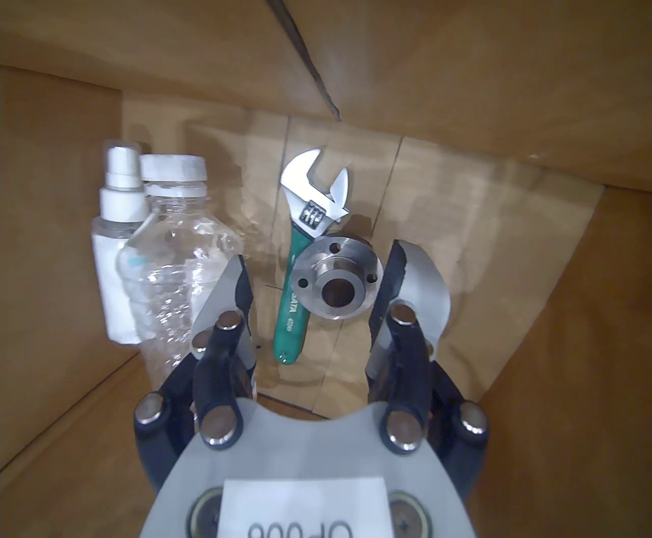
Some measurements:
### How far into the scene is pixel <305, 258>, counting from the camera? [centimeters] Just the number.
12.7

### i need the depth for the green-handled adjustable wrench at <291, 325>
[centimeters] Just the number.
16.3

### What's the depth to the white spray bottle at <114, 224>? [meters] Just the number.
0.138

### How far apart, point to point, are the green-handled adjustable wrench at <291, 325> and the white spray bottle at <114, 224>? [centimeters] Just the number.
12.2

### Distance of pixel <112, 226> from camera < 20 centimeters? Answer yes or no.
yes

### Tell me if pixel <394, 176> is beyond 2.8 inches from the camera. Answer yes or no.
yes

